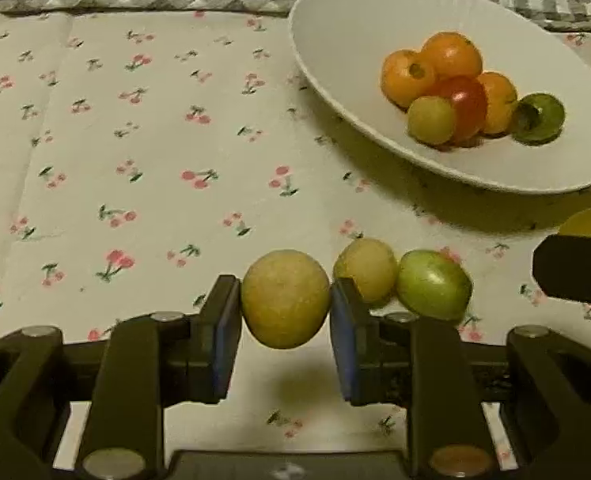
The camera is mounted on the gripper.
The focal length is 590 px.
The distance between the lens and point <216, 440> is 20.3 centimetres.
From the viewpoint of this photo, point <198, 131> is 30.7 centimetres away.
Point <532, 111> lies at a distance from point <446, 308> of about 13.9 centimetres.
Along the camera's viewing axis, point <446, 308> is 23.8 centimetres out.
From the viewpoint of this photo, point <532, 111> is 30.7 centimetres away.
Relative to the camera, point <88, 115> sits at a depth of 30.4 centimetres.
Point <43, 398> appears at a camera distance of 8.4 centimetres.
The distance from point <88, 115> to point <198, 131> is 6.3 centimetres.
